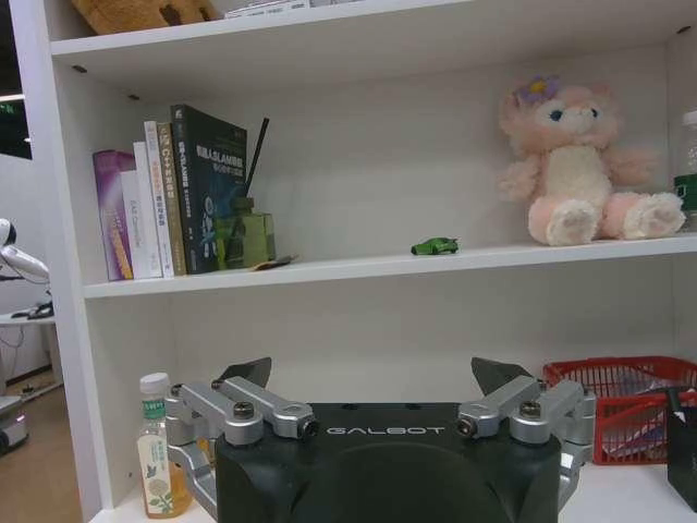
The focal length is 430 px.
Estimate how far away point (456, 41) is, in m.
0.660
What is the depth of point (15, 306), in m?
3.766
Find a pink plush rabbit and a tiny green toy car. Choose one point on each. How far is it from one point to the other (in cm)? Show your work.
Pink plush rabbit: at (577, 163), depth ≈ 65.0 cm
Tiny green toy car: at (435, 246), depth ≈ 62.8 cm
Gap across the image ≈ 25.7 cm
Depth gap = 65.0 - 62.8 = 2.2 cm
Total distance = sqrt(gap across the image^2 + depth gap^2) = sqrt(25.7^2 + 2.2^2) = 25.8 cm
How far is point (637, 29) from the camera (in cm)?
67.6
